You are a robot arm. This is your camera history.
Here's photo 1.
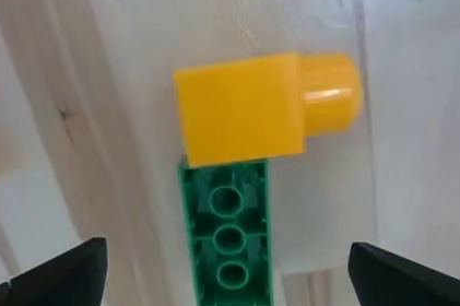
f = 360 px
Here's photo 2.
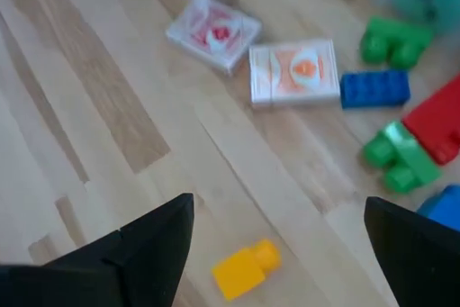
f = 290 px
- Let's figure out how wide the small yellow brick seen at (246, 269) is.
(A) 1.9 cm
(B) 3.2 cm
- B
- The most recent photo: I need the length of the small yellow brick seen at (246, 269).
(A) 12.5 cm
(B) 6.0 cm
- B
